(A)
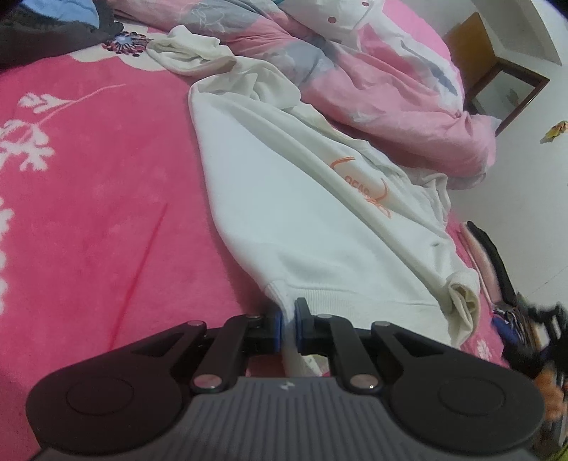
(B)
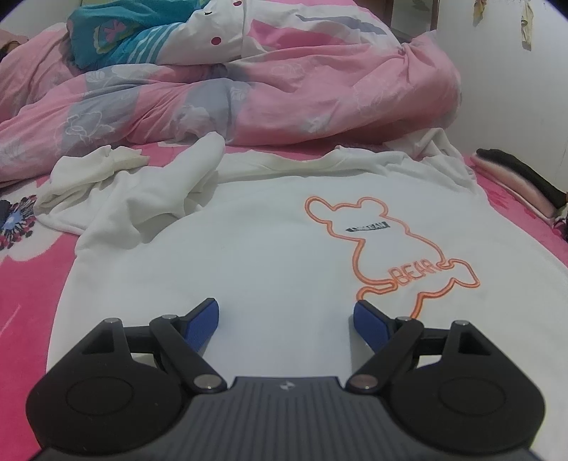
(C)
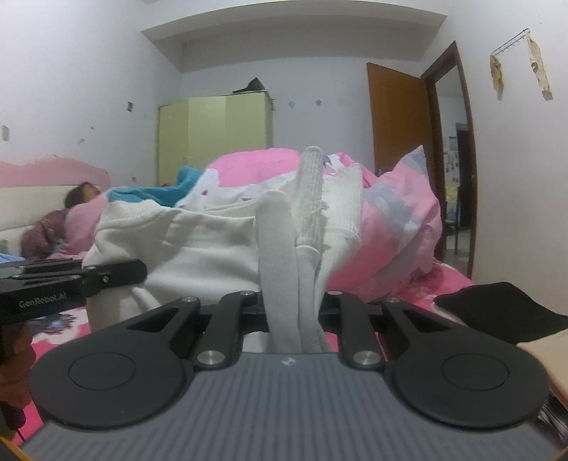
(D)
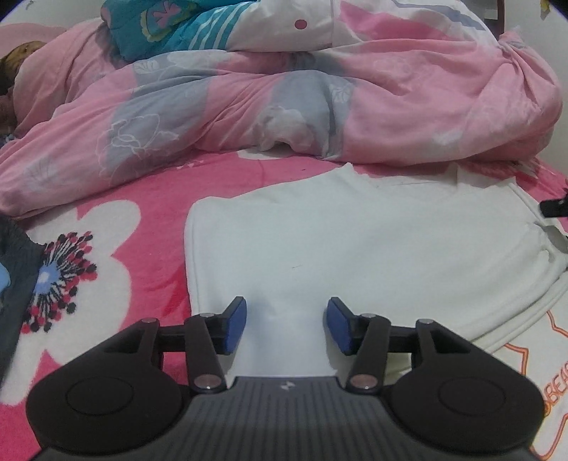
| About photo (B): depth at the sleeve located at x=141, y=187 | 0.197 m |
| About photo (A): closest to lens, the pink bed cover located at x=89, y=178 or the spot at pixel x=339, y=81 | the pink bed cover located at x=89, y=178 |
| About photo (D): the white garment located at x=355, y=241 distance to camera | 0.202 m |
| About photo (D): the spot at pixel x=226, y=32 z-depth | 0.369 m |
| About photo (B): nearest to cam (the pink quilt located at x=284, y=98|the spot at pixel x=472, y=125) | the pink quilt located at x=284, y=98 |
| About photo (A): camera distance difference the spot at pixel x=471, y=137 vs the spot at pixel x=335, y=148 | 0.173 m |
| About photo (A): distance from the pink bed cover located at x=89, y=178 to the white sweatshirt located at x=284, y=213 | 0.147 m |
